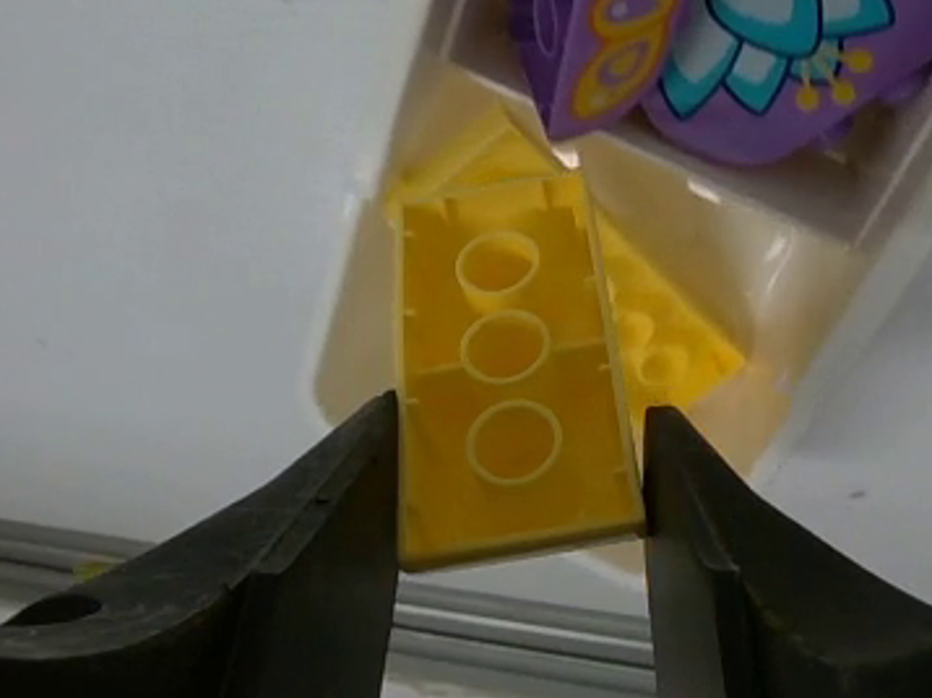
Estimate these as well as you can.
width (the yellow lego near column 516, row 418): 3.0 cm.
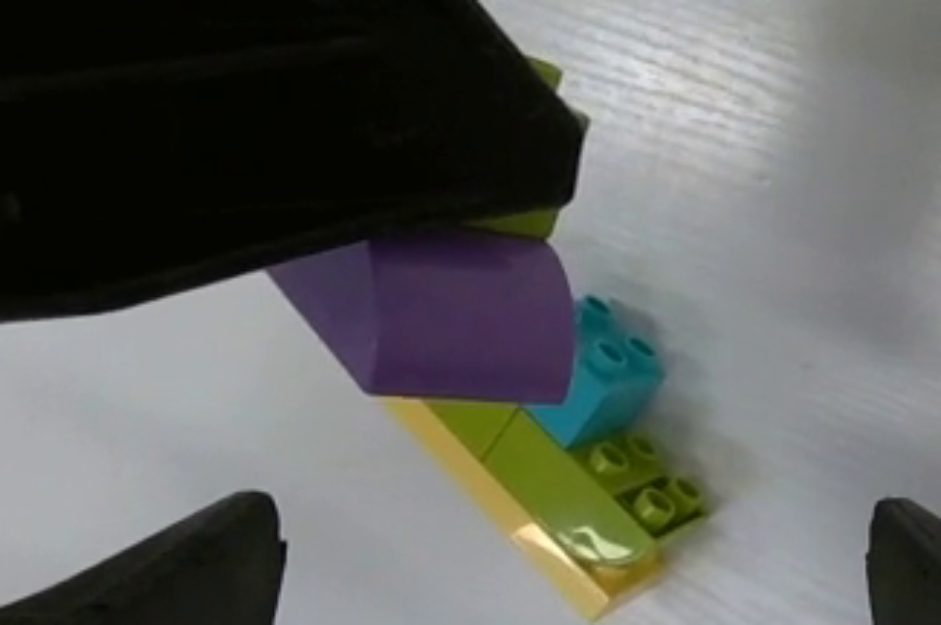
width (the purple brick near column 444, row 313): 2.1 cm.
